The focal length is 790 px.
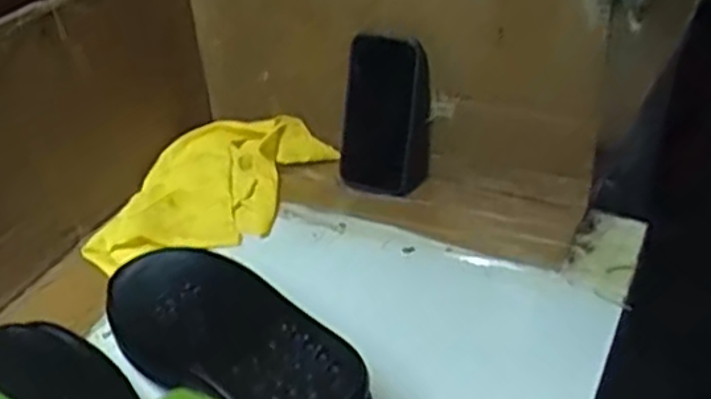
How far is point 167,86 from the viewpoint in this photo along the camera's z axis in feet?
3.164

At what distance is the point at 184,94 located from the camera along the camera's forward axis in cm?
99.7

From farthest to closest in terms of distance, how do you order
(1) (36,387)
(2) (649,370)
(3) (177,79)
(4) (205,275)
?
1. (2) (649,370)
2. (3) (177,79)
3. (4) (205,275)
4. (1) (36,387)

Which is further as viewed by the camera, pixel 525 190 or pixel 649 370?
pixel 649 370

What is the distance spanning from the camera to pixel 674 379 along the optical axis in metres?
1.108

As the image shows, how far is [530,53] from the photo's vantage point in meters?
0.849

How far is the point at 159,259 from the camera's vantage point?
73.0cm

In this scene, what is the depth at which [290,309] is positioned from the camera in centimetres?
63.3

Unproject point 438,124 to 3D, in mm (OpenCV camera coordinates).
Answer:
(94, -85, 900)

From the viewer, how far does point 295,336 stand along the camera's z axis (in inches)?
23.73

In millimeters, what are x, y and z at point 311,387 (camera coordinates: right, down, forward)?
(-32, 135, 563)

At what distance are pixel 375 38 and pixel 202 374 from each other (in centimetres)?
43.4

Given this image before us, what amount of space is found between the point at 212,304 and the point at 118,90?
347 mm

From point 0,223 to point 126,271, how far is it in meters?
0.161

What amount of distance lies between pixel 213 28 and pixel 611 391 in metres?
0.790

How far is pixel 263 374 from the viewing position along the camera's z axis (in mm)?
584

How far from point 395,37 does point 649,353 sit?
1.966 ft

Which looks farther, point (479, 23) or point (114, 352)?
point (479, 23)

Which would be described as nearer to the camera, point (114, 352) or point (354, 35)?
point (114, 352)

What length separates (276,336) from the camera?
61.2cm

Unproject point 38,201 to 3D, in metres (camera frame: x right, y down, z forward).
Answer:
(-0.330, 0.002, 0.815)

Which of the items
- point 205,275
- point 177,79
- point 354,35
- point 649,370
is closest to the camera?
point 205,275

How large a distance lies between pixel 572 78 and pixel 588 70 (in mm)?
23
